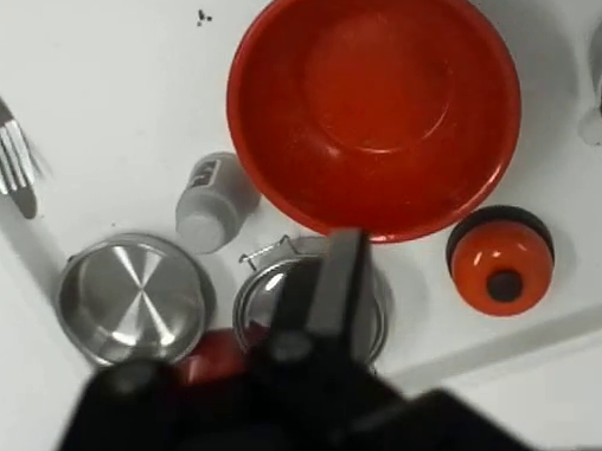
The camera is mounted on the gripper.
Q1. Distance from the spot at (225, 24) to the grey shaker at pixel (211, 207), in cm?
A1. 11.1 centimeters

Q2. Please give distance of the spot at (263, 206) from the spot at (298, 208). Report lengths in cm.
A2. 6.2 centimeters

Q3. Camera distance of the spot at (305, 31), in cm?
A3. 50.0 centimeters

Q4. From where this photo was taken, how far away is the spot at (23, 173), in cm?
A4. 59.6 centimeters

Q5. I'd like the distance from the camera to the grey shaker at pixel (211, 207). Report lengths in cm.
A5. 53.8 centimeters

